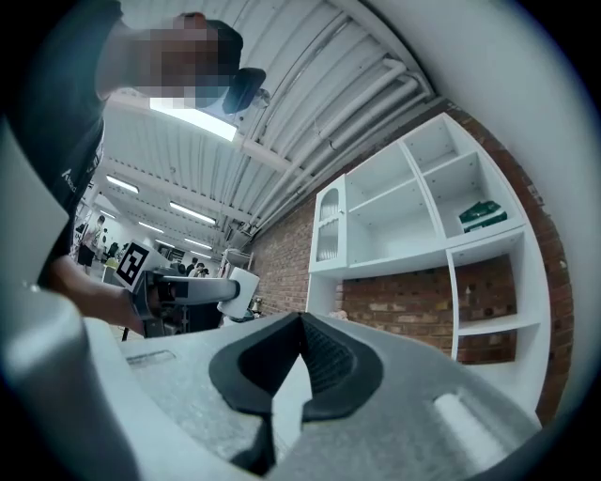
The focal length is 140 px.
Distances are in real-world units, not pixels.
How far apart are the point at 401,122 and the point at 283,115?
59.47 inches

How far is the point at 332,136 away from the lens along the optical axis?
1.59m

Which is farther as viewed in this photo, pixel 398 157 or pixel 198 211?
pixel 198 211

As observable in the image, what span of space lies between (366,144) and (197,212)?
4.32 meters

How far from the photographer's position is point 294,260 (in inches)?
87.76

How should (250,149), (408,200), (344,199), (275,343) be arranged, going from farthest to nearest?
(250,149)
(344,199)
(408,200)
(275,343)

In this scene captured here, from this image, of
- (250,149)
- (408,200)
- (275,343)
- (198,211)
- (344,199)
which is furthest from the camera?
(198,211)

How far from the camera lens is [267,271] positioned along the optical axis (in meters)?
2.98

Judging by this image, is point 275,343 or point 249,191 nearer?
point 275,343

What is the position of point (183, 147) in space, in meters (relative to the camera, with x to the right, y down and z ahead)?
(-2.249, -1.756, 1.967)

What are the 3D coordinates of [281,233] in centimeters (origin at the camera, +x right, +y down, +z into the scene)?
(-42.6, -13.1, 302.6)

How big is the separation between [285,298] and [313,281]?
1.28 metres

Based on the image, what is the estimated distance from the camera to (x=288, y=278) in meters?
2.18

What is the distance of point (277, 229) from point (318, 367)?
3249 mm

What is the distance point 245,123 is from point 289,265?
91.93 inches

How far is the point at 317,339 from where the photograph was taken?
81mm

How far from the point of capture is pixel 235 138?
1.70m

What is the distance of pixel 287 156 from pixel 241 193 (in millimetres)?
1525

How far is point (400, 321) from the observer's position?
2.239 feet

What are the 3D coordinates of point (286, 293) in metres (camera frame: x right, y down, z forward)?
(-0.217, 0.829, 2.087)

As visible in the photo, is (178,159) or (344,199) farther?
(178,159)

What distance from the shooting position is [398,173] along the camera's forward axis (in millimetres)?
857

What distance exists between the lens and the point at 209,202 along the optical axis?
3.32 m
